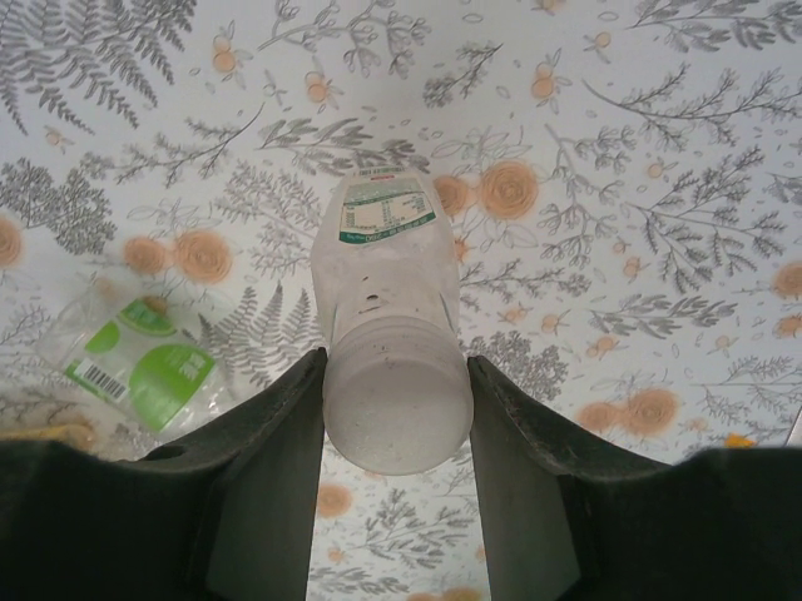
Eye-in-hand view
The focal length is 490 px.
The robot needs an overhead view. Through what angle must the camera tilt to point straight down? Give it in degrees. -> 24
